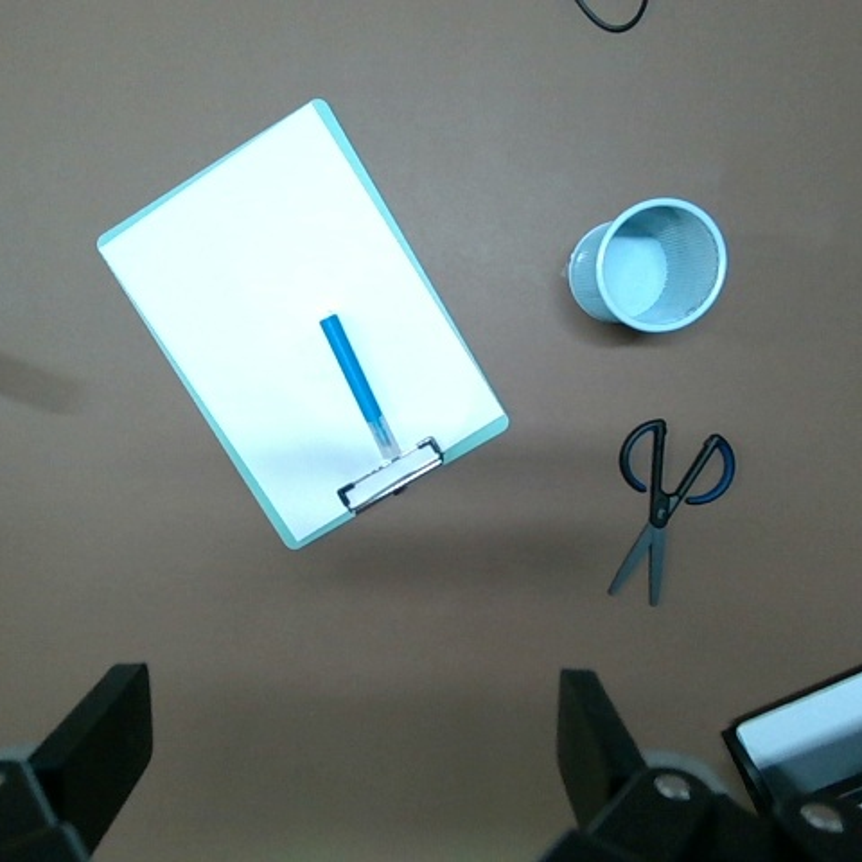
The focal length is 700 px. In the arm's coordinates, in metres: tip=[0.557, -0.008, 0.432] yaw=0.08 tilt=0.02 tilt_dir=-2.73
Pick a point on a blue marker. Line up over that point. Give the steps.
Blue marker: at (356, 379)
Where the gripper would land: (400, 441)
Offset right in the picture: about -0.035 m
Offset up in the picture: about 0.053 m
Picture right, in the arm's axes = (cos(yaw), sin(yaw)) = (cos(0.08), sin(0.08)) = (0.997, 0.080)
Picture up, in the arm's axes = (-sin(yaw), cos(yaw)) = (-0.080, 0.997)
Move = offset right * picture right + offset up * picture up = -0.035 * (0.997, 0.080) + 0.053 * (-0.080, 0.997) = (-0.039, 0.050) m
Goal = tip + move = (0.557, -0.008) + (-0.039, 0.050) = (0.518, 0.042) m
Distance to move = sqrt((-0.039)^2 + 0.050^2) = 0.063 m
Lined up before the move (within 0.02 m)? 0.063 >= 0.02, so no
